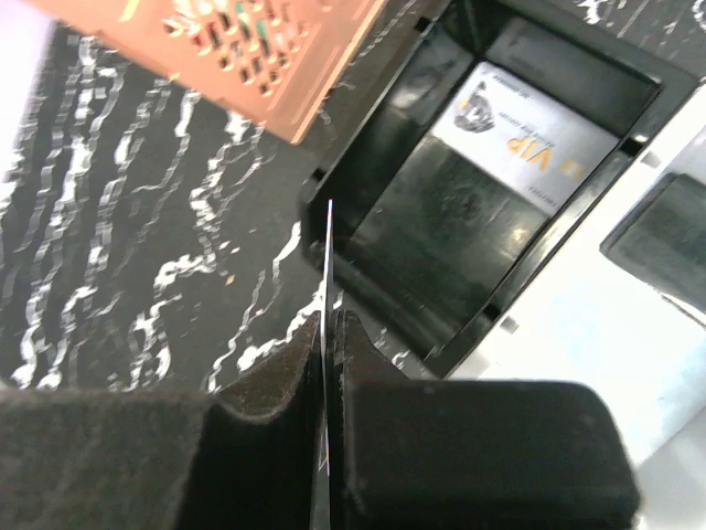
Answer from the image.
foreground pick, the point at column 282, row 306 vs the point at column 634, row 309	the point at column 634, row 309
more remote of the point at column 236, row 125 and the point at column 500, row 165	the point at column 236, row 125
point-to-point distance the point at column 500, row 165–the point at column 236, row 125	8.2 inches
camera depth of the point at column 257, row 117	10.9 inches
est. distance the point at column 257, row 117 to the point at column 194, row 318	6.9 inches
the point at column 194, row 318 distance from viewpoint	14.2 inches
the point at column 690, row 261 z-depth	8.9 inches
